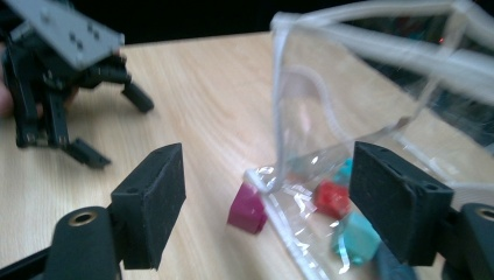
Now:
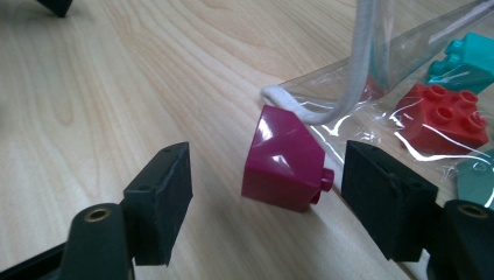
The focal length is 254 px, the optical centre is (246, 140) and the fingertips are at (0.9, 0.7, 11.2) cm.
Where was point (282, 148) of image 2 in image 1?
[248, 202]
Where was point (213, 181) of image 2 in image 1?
[214, 215]
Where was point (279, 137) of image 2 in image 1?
[248, 197]
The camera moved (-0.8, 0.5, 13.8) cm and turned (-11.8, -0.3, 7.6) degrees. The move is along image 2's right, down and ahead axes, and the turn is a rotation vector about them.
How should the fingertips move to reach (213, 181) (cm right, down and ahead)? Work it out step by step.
Match in image 1: (214, 215)
Lens distortion: small
With the camera's turn undone = (214, 215) rotated by (11.8, 0.3, -7.6) degrees = (223, 164)
Disparity in y = 164 - 181 = -17 px
Pixels from centre = 164 - 140 = 24 px
Depth = (focal length * move down - pixels from centre * move ahead) / disparity = (254 * 0.5 - 24 * 13.8) / (-17) = (127 - 331.2) / (-17) = -204.2 / (-17) = 12.0 cm
Right of the camera = (x - centre x) * depth / focal length = (213 - 246) * 12.0 / 254 = -1.6 cm
Down from the camera = (y - centre y) * depth / focal length = (181 - 140) * 12.0 / 254 = 1.9 cm
From the fingertips = (right, down, depth) - fingertips = (-1.6, 1.9, 12.0) - (0.9, 0.7, 11.2) = (-2.5, 1.2, 0.8) cm
Between the fingers? maybe
